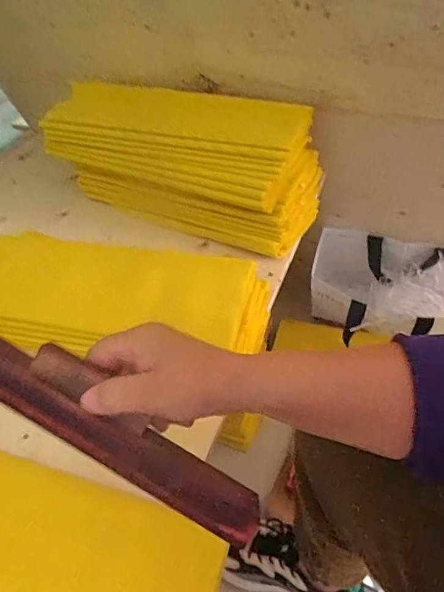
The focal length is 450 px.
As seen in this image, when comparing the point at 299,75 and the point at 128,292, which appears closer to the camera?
the point at 128,292

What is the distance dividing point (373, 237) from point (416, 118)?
0.301 metres

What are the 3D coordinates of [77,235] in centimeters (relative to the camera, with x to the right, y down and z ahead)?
(-23.0, -9.6, 72.0)

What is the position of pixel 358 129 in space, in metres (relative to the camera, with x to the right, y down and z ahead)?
(0.208, -0.254, 0.692)

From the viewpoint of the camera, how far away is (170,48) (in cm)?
67.6

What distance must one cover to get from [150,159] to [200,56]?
7.28 inches

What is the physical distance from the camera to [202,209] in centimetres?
65.5

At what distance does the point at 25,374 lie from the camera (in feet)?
0.971

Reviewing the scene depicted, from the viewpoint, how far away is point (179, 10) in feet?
2.029

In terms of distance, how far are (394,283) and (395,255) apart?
3.04 inches

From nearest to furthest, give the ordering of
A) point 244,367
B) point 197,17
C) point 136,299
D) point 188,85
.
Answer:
point 244,367 < point 136,299 < point 197,17 < point 188,85

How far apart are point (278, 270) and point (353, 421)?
32.0 cm

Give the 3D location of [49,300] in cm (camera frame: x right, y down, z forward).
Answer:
(-21.5, 0.6, 56.2)

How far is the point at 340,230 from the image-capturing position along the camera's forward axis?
91.3cm

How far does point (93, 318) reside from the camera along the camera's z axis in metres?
0.548

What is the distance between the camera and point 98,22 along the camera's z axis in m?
0.681

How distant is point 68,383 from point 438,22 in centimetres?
56.3

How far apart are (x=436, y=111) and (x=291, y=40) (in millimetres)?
217

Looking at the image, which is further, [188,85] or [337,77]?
[188,85]

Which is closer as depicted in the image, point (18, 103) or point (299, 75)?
point (299, 75)

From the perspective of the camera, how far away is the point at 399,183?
2.510 ft

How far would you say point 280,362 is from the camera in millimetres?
315

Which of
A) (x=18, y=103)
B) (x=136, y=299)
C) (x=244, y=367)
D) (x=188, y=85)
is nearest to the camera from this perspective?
(x=244, y=367)
